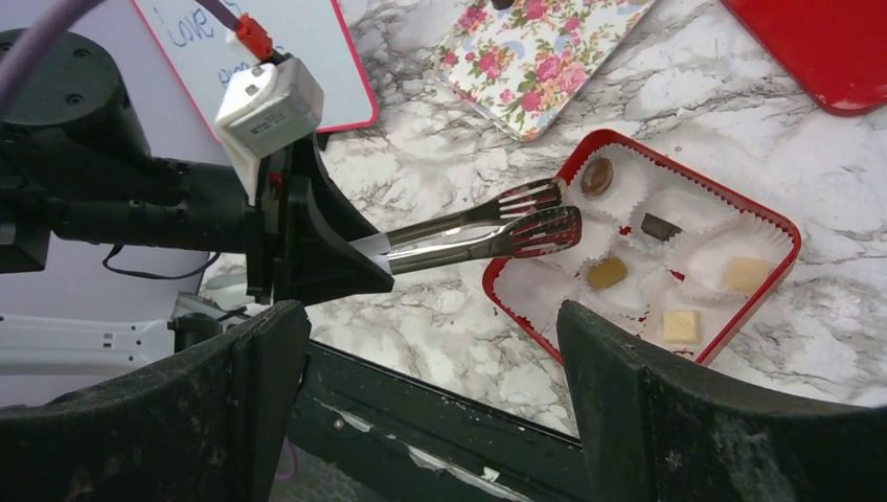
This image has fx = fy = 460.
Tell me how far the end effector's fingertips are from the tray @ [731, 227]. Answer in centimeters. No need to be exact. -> 32
